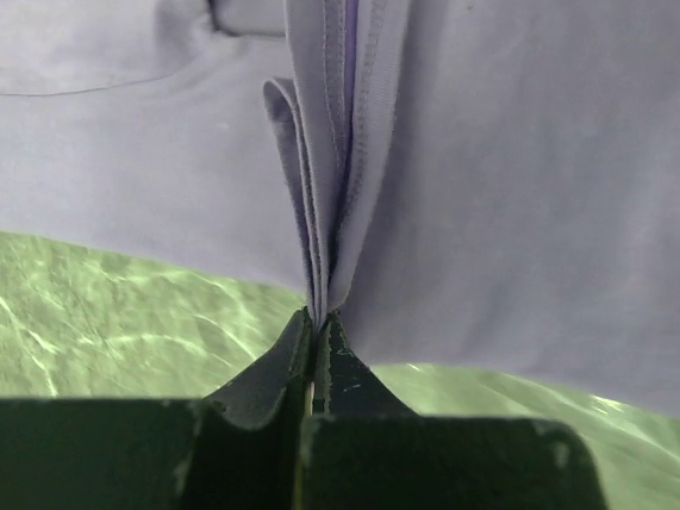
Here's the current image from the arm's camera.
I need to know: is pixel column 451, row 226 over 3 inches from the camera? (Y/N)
Y.
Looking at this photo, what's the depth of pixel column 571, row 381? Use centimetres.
~18.2 centimetres.
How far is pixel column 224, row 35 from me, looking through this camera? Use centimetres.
~19.1 centimetres.
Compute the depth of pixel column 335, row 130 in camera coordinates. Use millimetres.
~166 millimetres.
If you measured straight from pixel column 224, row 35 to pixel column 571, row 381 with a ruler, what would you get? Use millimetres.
~197 millimetres.
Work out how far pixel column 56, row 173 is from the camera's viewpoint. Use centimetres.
~23.8 centimetres.
